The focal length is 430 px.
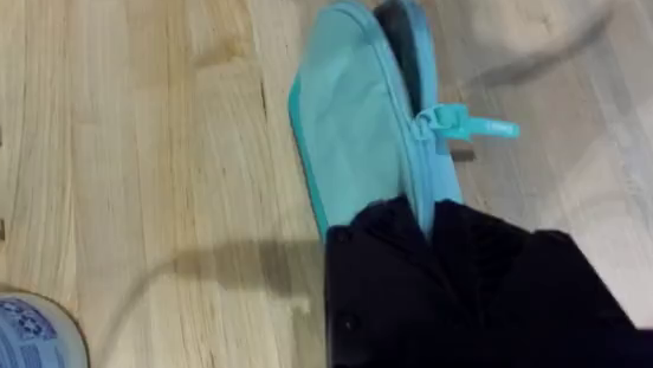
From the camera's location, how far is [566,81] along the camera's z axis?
302mm

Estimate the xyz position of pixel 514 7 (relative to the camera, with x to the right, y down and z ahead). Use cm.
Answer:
(13.7, -12.9, 31.6)

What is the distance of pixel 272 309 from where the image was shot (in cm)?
27.2

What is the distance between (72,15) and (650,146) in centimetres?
42.1

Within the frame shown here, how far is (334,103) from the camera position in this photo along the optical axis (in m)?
0.213

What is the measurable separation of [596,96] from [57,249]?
1.243ft

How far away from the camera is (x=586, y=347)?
0.335 ft

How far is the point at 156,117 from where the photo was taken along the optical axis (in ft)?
0.987

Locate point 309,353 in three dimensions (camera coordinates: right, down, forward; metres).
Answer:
(-0.011, 0.104, 0.265)

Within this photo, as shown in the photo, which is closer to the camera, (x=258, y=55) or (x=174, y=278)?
(x=174, y=278)

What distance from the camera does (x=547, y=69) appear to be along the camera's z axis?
0.305 metres

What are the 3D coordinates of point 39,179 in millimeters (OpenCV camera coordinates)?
(-197, -3, 292)

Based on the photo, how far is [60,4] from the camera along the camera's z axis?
1.058ft

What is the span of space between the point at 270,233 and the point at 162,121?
0.365 ft

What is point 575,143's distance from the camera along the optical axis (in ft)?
0.959

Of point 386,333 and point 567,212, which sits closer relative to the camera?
point 386,333

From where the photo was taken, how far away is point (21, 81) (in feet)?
1.013

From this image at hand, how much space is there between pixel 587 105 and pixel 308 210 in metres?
0.204

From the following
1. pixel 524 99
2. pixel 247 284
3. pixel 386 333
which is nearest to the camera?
pixel 386 333

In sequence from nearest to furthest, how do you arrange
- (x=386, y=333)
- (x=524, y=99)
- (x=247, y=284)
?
1. (x=386, y=333)
2. (x=247, y=284)
3. (x=524, y=99)

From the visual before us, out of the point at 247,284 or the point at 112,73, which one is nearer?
the point at 247,284

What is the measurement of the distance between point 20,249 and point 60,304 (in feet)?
0.157

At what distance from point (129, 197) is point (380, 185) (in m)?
0.183
